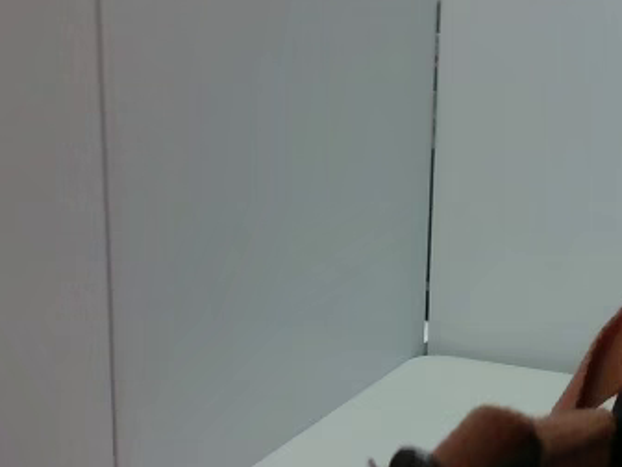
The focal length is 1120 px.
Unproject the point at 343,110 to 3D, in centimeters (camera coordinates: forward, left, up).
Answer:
(76.7, -2.2, 8.3)

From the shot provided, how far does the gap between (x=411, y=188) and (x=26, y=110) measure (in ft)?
1.386

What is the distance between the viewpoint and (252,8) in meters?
0.655

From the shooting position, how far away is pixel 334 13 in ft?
2.424

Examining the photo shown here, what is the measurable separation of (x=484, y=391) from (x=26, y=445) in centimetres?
40.6

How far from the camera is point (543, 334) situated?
0.892 meters

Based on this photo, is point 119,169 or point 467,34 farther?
point 467,34

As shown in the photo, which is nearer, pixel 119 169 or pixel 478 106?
pixel 119 169

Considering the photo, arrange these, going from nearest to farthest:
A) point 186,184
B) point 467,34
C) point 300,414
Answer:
1. point 186,184
2. point 300,414
3. point 467,34

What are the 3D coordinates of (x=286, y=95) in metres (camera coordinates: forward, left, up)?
(0.699, 0.015, 0.084)

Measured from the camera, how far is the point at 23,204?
0.513m

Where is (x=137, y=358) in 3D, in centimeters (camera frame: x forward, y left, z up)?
(59.5, 9.0, -6.6)

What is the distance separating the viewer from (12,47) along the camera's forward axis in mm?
499

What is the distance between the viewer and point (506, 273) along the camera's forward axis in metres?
0.897

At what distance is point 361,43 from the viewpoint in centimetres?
77.7

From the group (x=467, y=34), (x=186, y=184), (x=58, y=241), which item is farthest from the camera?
(x=467, y=34)

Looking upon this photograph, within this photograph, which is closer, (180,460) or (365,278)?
(180,460)

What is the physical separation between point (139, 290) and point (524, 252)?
0.392 metres

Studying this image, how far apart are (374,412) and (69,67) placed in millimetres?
372

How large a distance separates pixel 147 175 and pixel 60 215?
0.066 m

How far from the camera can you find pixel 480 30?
87.2cm

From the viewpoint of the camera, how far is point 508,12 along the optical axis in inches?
33.87

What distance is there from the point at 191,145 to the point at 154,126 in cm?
3.5
